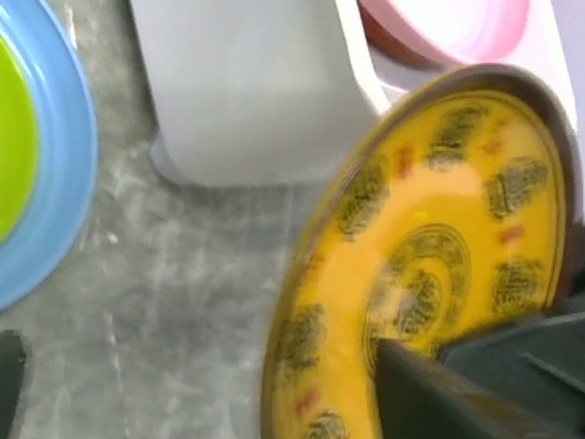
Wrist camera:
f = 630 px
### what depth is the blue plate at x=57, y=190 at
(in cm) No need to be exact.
Roughly 32 cm

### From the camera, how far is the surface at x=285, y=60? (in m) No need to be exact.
Roughly 0.29 m

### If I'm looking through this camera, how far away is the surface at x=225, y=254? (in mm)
Roughly 414 mm

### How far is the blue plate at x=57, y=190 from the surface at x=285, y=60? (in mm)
Roughly 132 mm

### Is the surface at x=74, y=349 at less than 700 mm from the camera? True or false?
True

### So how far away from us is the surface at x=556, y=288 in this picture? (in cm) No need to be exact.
Roughly 24 cm

